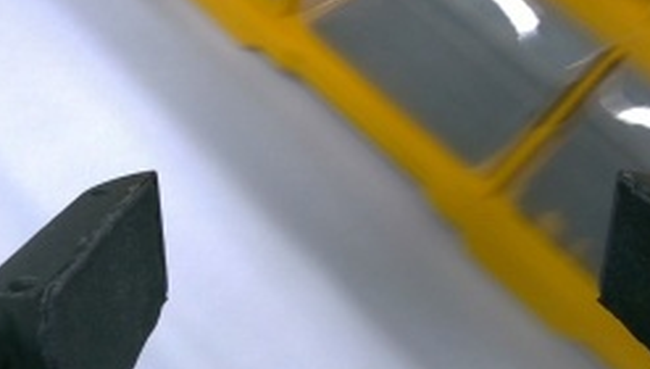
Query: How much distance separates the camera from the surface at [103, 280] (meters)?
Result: 0.079
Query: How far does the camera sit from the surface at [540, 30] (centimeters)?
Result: 17.4
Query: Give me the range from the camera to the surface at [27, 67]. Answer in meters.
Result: 0.236
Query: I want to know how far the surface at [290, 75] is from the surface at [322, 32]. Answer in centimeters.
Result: 2.9
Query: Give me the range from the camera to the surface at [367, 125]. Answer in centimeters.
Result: 25.1
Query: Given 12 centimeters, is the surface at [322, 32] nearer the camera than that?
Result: No
